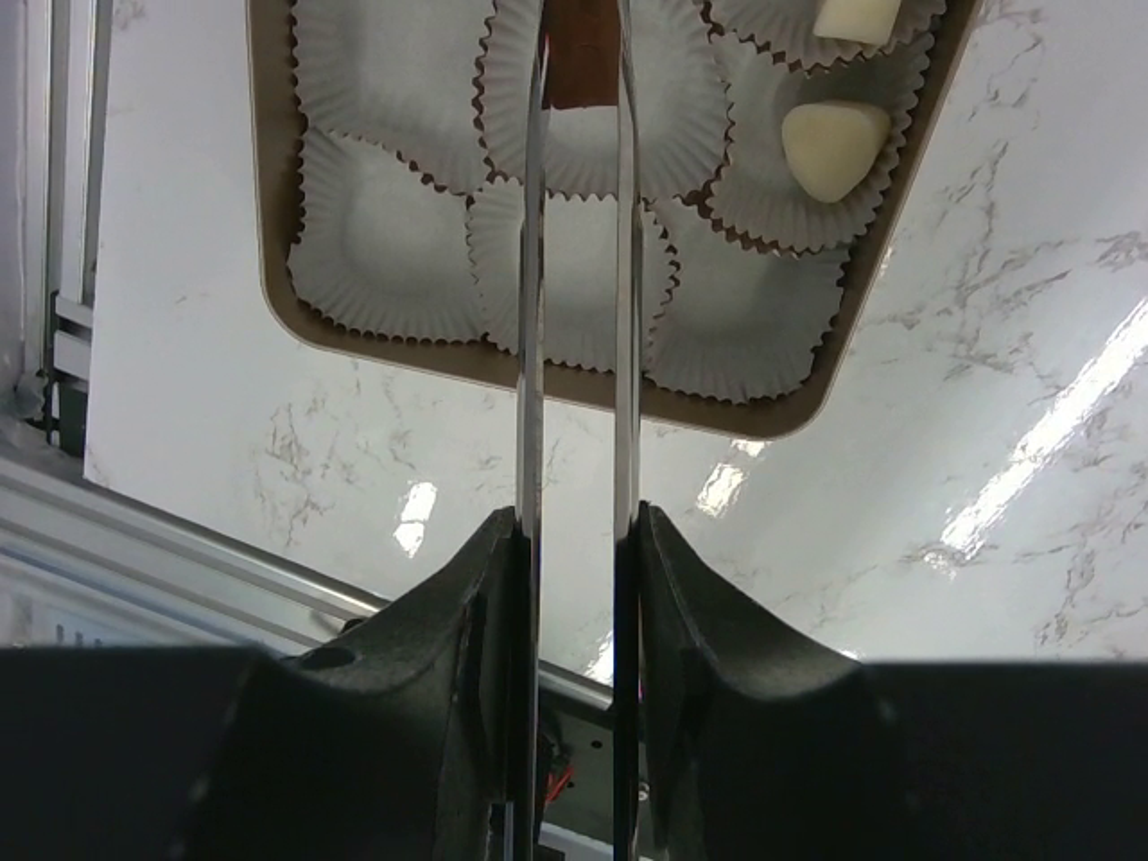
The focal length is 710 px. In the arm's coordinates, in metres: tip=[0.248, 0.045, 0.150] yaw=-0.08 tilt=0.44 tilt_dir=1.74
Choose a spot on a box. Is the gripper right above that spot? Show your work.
Box: at (759, 420)
Spot straight below the gripper: (616, 342)
Gap right in the picture ~ 0.051 m
Gap up in the picture ~ -0.020 m
Picture right, in the arm's axes = (cos(yaw), sin(yaw)) = (cos(-0.08), sin(-0.08)) = (0.997, -0.080)
Picture up, in the arm's axes = (-sin(yaw), cos(yaw)) = (0.080, 0.997)
Move = gap right * picture right + gap up * picture up = 0.051 * (0.997, -0.080) + (-0.020) * (0.080, 0.997) = (0.049, -0.024) m
Target = tip + move = (0.248, 0.045) + (0.049, -0.024) = (0.297, 0.021) m
Length of the move = sqrt(0.049**2 + (-0.024)**2) = 0.055 m
Lined up (within 0.02 m)? 0.055 >= 0.02, so no
